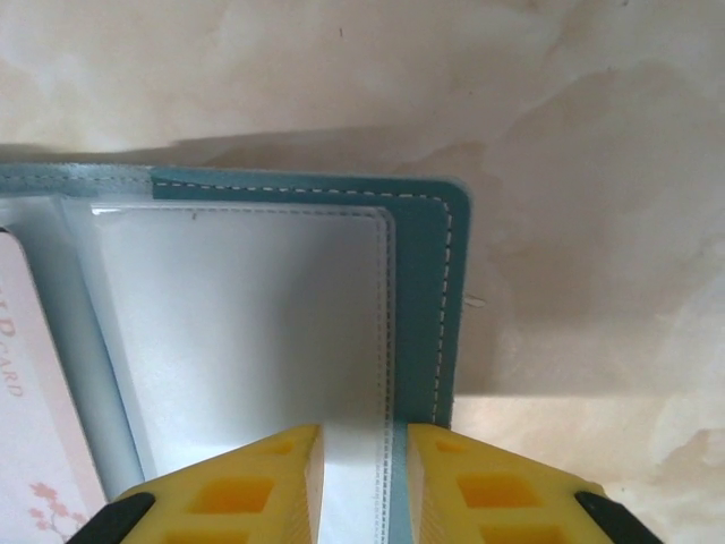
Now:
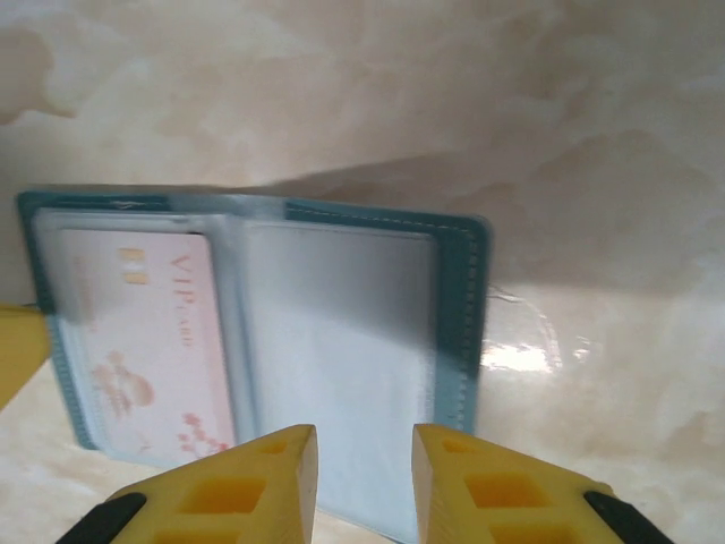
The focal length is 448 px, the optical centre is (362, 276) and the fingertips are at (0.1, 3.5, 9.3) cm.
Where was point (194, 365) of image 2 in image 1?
[33, 421]
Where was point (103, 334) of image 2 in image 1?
out of view
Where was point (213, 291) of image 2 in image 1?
[43, 315]
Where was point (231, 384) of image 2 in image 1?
[94, 440]
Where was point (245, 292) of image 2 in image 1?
[104, 309]
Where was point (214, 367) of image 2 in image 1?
[65, 420]
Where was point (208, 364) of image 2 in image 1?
[56, 416]
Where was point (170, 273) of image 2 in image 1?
out of view
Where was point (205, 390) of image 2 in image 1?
[58, 451]
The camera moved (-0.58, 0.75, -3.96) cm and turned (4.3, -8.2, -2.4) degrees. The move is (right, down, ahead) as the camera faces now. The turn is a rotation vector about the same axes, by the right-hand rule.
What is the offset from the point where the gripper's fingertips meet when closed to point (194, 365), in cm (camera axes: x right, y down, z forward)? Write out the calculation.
Match in image 1: (33, 421)
Lens distortion: small
With the camera's turn undone = (33, 421) rotated by (-4.3, 8.2, 2.4) degrees = (110, 432)
Disparity in x = 110 - 194 = -84 px
Pixels from centre = 110 - 362 = -252 px
Depth = (focal length * move right - pixels from centre * move ahead) / disparity = (448 * (-0.58) - (-252) * (-3.96)) / (-84) = (-259.84 - 997.92) / (-84) = -1257.76 / (-84) = 15.0 cm
Right of the camera = (x - centre x) * depth / focal length = (194 - 362) * 15.0 / 448 = -5.6 cm
Down from the camera = (y - centre y) * depth / focal length = (365 - 276) * 15.0 / 448 = 3.0 cm
From the fingertips = (right, down, depth) - fingertips = (-5.6, 3.0, 15.0) - (0.1, 3.5, 9.3) = (-5.7, -0.5, 5.7) cm
Is that point where the fingertips would close? no
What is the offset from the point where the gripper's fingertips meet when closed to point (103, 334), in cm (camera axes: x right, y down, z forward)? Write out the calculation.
Match in image 1: out of view, so can't triangulate
Estimated depth: about 14.8 cm
Right of the camera = (x - centre x) * depth / focal length = (103 - 362) * 14.8 / 448 = -8.6 cm
Down from the camera = (y - centre y) * depth / focal length = (334 - 276) * 14.8 / 448 = 1.9 cm
From the fingertips = (right, down, depth) - fingertips = (-8.6, 1.9, 14.8) - (0.1, 3.5, 9.3) = (-8.7, -1.6, 5.5) cm
Is that point where the fingertips would close? no
